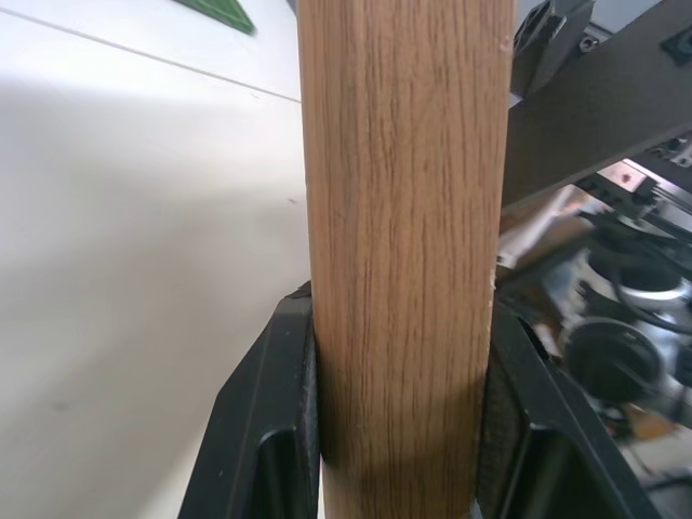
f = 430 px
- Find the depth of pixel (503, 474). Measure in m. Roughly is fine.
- Maybe 0.06 m.
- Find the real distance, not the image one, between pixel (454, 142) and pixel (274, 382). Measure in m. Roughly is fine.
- Looks like 0.04 m.
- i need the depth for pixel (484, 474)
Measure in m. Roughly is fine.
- Around 0.07 m.
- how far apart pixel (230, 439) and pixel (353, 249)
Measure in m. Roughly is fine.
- Straight line: 0.03 m.
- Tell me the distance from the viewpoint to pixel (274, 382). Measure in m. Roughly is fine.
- Pixel (274, 382) sits about 0.06 m away.
